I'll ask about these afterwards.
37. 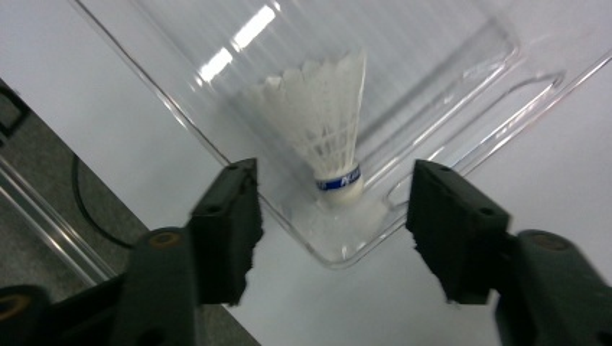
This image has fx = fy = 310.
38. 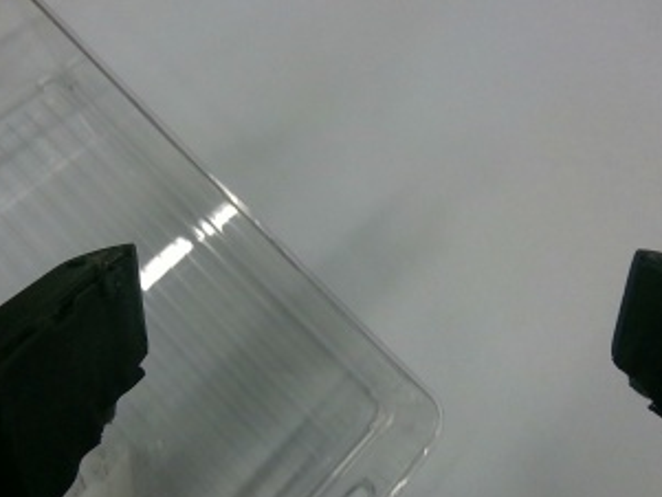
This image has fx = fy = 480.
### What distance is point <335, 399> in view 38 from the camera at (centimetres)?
About 22.4 cm

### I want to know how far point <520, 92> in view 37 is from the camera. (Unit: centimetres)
About 18.6 cm

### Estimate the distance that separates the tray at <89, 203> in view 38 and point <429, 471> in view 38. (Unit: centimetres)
About 21.0 cm

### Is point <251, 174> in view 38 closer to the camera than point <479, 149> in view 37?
No

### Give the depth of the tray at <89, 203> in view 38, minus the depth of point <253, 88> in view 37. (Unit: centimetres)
5.0 cm

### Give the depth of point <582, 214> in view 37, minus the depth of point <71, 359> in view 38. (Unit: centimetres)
12.7 cm

